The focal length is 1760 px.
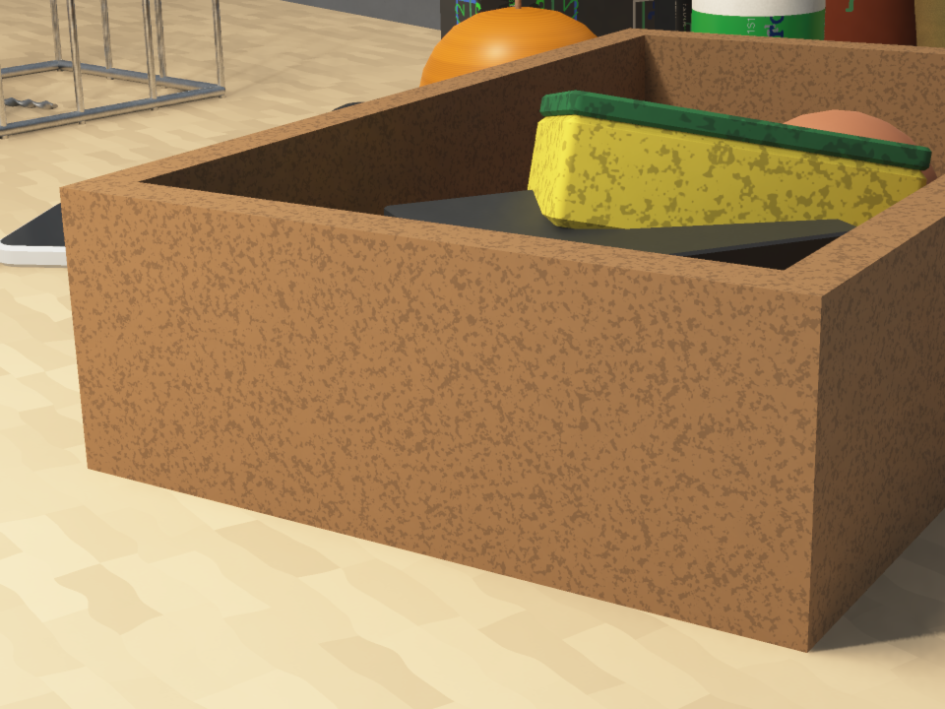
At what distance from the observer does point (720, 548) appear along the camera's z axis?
36.0 centimetres

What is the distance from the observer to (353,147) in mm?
513

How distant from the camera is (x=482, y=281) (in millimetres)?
373

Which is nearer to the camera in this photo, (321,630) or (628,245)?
(321,630)

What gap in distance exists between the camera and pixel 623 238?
0.433 meters

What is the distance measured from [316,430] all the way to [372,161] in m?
0.134

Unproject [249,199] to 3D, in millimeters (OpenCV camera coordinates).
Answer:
(-53, -37, 418)

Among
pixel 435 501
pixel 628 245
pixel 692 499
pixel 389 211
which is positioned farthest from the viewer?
pixel 389 211

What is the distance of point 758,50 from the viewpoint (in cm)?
63.3

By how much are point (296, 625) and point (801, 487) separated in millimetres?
110

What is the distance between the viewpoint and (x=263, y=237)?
0.404 metres

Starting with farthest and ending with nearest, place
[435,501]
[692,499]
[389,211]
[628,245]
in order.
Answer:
1. [389,211]
2. [628,245]
3. [435,501]
4. [692,499]

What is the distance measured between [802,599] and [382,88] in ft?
2.249

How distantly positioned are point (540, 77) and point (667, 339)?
0.261 meters

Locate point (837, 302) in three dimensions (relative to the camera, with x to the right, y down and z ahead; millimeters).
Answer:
(70, -10, 339)

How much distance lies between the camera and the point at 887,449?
37.9 cm

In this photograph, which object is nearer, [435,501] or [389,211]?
[435,501]

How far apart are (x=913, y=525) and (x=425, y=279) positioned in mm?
126

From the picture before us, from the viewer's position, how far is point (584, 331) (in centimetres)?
36.3

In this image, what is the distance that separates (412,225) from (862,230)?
0.098m

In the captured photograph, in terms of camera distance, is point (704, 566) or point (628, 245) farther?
point (628, 245)

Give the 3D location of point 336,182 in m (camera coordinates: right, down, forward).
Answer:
(-0.039, -0.050, 0.509)

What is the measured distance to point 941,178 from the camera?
0.421 metres
